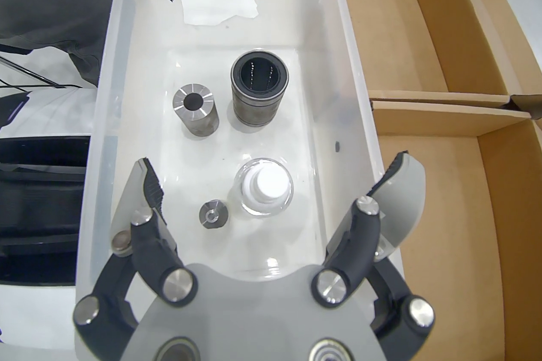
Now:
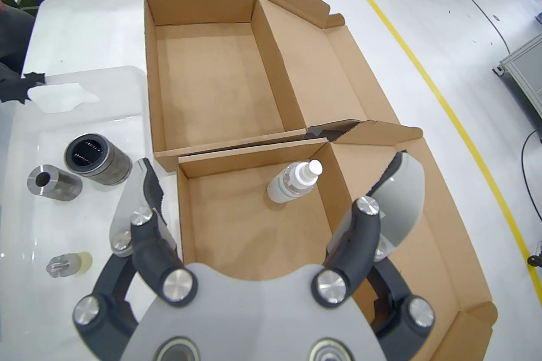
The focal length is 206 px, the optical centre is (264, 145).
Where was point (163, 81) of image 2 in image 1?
hidden
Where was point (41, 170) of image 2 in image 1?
[192, 89]
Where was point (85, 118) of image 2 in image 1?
[224, 41]
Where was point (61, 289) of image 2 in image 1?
[191, 242]
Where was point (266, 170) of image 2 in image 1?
[430, 142]
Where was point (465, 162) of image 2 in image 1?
out of view
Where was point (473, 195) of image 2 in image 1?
out of view
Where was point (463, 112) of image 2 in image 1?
out of view
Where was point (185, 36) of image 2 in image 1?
out of view
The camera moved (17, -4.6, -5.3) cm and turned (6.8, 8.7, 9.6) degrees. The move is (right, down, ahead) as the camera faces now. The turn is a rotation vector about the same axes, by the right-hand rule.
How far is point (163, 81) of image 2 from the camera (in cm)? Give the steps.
Same point in image 1: hidden, so can't triangulate
Depth ≈ 36.6 cm
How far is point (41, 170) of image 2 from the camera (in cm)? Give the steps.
Same point in image 1: (192, 89)
Lens distortion: too large to triangulate
Depth ≈ 23.7 cm
